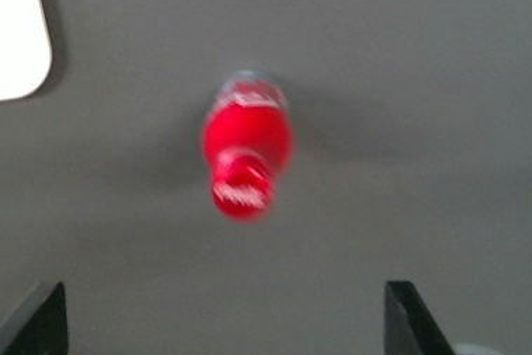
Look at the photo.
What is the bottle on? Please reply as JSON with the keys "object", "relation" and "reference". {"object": "bottle", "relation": "on", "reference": "plain grey surface"}
Measure the gap from the fingertips to the bottle at (247, 142). Measure in mm. 122 mm.
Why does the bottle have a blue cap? The cap is red, not blue.
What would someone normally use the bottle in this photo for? It is normally used to hold a drink.
